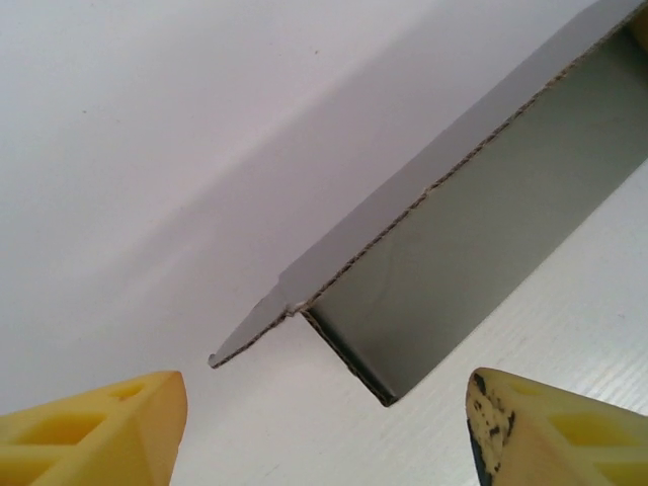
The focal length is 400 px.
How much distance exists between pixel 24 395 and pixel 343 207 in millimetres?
210

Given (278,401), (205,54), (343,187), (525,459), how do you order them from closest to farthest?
(525,459) < (278,401) < (343,187) < (205,54)

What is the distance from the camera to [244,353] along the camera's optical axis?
0.219m

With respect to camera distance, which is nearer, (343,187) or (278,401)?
(278,401)

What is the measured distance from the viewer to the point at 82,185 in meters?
0.248

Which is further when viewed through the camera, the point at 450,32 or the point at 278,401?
the point at 450,32

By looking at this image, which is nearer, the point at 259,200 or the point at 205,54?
the point at 259,200

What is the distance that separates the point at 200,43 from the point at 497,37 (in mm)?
194

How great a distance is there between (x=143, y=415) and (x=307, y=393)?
0.148 meters

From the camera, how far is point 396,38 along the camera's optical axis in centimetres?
25.6

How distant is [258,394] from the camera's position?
0.214 metres

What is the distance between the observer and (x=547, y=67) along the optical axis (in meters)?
0.241

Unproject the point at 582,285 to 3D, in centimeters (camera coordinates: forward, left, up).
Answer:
(21.4, -14.3, -2.3)

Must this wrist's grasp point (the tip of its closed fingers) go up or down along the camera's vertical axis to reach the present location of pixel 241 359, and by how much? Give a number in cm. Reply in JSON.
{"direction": "down", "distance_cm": 3.0}

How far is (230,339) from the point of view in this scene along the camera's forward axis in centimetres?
22.1

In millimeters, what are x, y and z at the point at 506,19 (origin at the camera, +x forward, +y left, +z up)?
(254, -120, 144)

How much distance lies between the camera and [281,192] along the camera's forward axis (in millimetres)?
238

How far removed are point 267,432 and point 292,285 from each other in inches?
3.11

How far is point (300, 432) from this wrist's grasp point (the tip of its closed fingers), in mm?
133

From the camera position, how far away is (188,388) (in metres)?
0.217

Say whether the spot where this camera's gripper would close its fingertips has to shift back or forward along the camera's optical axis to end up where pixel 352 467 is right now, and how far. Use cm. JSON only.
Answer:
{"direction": "forward", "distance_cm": 11.0}

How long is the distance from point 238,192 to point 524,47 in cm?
20.2

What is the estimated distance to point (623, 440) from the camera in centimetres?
6.3

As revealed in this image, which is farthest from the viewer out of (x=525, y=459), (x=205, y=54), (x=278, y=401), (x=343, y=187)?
(x=205, y=54)

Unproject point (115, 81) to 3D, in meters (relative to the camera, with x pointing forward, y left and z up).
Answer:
(0.263, 0.137, 0.108)

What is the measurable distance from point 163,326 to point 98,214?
0.271 ft

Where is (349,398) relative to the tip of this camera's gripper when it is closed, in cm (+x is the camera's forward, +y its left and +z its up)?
(11.7, -1.4, -4.8)
